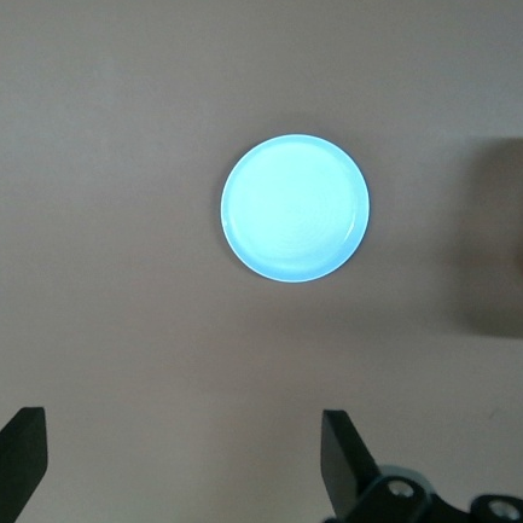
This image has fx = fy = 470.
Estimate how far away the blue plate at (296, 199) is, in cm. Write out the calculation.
Actual span ≈ 18.4 cm
Edges: (243, 261), (348, 156)
Apparent span = √((348 - 243)² + (261 - 156)²) = 148 px
Distance = focal length × actual span / apparent span = 470 × 18.4 / 148 = 58.4 cm
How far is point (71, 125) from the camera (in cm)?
60.4
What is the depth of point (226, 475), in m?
0.670
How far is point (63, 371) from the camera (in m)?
0.660
